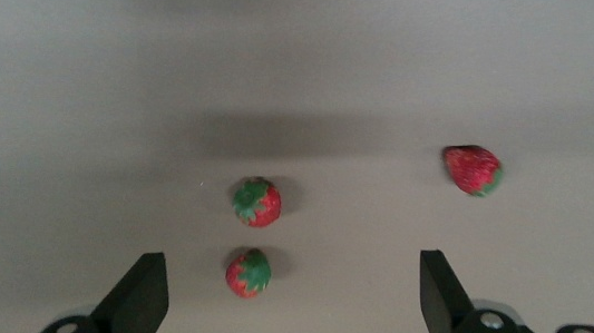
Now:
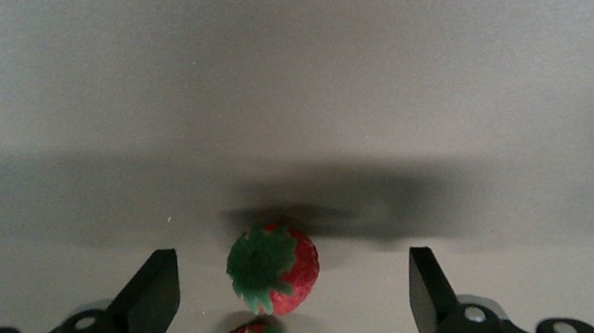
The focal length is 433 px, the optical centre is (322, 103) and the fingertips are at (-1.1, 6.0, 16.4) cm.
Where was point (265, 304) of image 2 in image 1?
[252, 216]
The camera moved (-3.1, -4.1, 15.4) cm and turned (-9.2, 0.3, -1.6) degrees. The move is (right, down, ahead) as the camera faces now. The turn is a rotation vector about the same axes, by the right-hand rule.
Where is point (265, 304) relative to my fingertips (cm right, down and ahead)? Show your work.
In image 1: (252, 216)
Lens distortion: small
Without the rotation = (252, 216) rotated by (9.2, -0.3, 1.6) degrees = (250, 142)
Shift in y = 142 − 304 = -162 px
Pixels from centre = 142 − 103 = 39 px
Depth = (focal length × move down − pixels from centre × move ahead) / shift = (433 × (-4.1) − 39 × 15.4) / (-162) = (-1775.3 − 600.6) / (-162) = -2375.9 / (-162) = 14.7 cm
Right of the camera = (x − centre x) × depth / focal length = (265 − 322) × 14.7 / 433 = -1.9 cm
Down from the camera = (y − centre y) × depth / focal length = (304 − 103) × 14.7 / 433 = 6.8 cm
From the fingertips = (right, down, depth) − fingertips = (-1.9, 6.8, 14.7) − (-1.1, 6.0, 16.4) = (-0.8, 0.8, -1.7) cm
Between the fingers? yes
